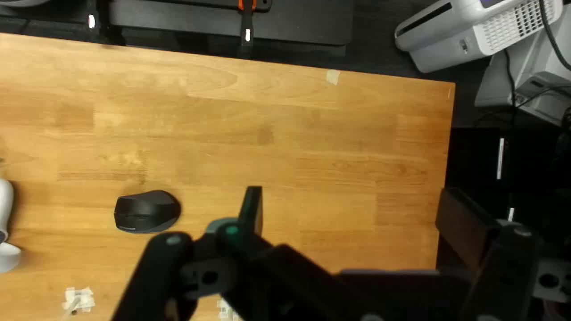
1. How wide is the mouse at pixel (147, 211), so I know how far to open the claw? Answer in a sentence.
The mouse at pixel (147, 211) measures 0.064 metres across.
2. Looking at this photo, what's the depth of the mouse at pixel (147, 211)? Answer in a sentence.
Measured from the camera, the mouse at pixel (147, 211) is 0.526 metres away.
